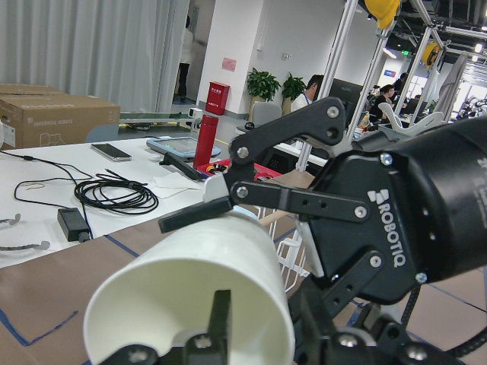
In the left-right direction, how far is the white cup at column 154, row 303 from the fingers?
Left 5.9 cm.
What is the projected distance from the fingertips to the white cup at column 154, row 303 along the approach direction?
1.9 cm.
